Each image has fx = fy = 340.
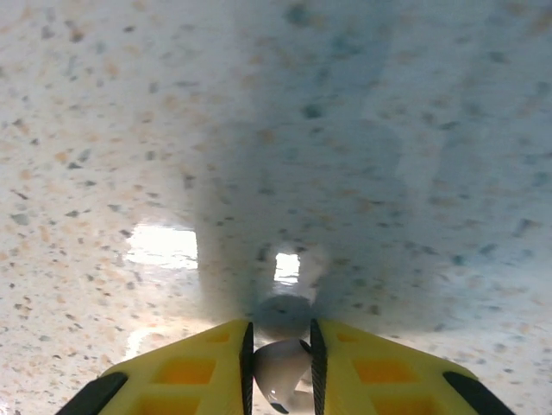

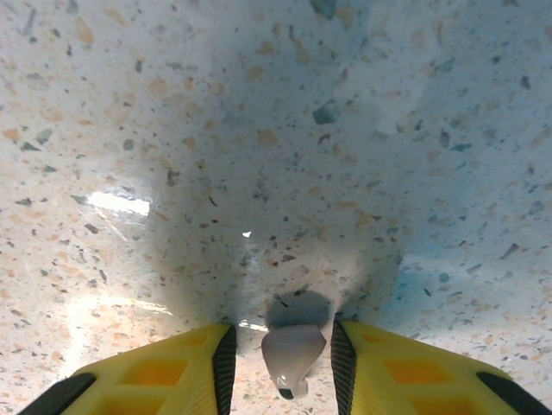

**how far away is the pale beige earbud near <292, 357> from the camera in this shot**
82 mm

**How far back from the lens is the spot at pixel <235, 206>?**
71 mm

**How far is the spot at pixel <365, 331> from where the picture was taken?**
81 mm

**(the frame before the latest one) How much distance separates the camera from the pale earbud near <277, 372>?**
88 mm

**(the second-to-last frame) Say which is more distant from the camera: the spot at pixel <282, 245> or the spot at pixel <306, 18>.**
the spot at pixel <282, 245>

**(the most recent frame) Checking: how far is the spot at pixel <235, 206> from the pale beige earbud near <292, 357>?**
40 mm

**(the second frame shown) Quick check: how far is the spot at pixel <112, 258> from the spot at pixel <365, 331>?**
62 mm

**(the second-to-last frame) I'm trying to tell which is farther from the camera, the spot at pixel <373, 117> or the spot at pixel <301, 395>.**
the spot at pixel <301, 395>

